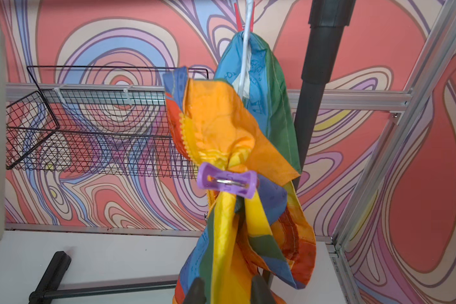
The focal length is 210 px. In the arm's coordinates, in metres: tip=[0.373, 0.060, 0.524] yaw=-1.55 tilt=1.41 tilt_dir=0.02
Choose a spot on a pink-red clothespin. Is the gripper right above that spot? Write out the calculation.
Pink-red clothespin: at (238, 15)
Going straight down, the gripper lands at: (227, 291)
Error right in the image ≈ 0.014 m
Error up in the image ≈ 0.431 m
Image right, in the arm's axes = (cos(yaw), sin(yaw)) = (cos(-1.55), sin(-1.55)) = (0.021, -1.000)
Image up, in the arm's axes = (-sin(yaw), cos(yaw)) = (1.000, 0.021)
Move = error right · image right + error up · image up = 0.014 · (0.021, -1.000) + 0.431 · (1.000, 0.021) = (0.431, -0.005) m
Goal = tip + move = (0.373, 0.060) + (0.431, -0.005) = (0.804, 0.055) m
Length of the move = √(0.431² + (-0.005)²) = 0.431 m
Lined up (within 0.02 m)? 0.431 ≥ 0.02, so no
